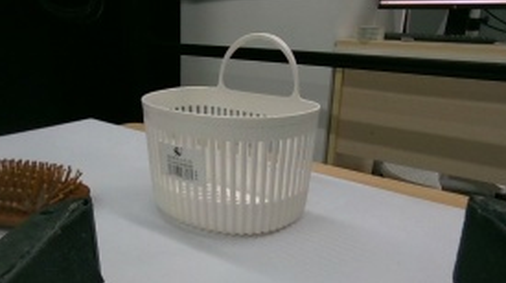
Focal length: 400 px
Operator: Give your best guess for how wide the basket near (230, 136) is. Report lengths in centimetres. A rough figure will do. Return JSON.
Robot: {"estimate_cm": 14}
